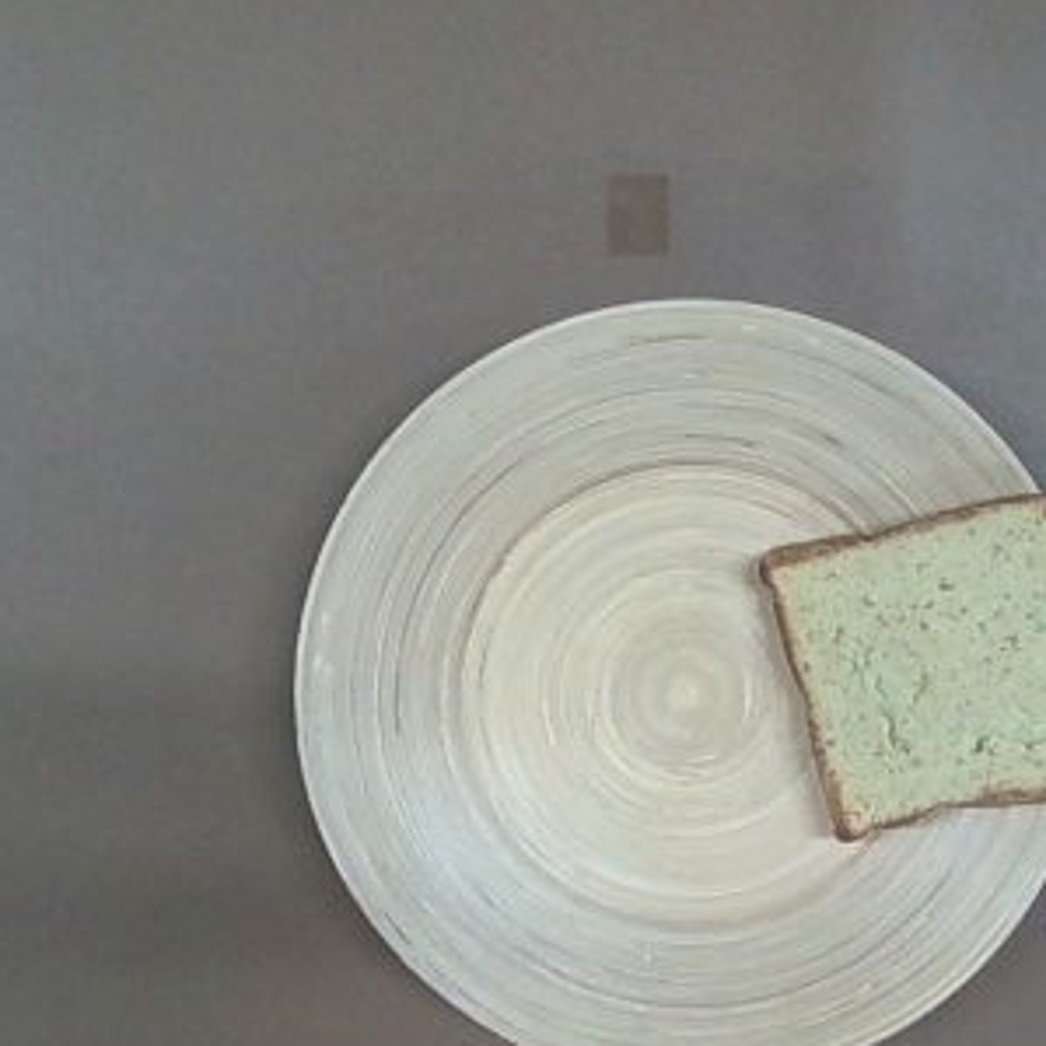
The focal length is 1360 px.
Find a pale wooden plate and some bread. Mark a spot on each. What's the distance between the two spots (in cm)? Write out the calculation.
Pale wooden plate: at (533, 725), depth: about 54.4 cm
Bread: at (988, 662), depth: about 49.1 cm
Gap across the image: about 16.9 cm
Depth gap = 54.4 - 49.1 = 5.3 cm
Total distance = sqrt(gap across the image^2 + depth gap^2) = sqrt(16.9^2 + 5.3^2) = 17.7 cm
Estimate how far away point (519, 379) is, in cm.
50.0
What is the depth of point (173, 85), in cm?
51.9
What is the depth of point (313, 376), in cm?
53.7
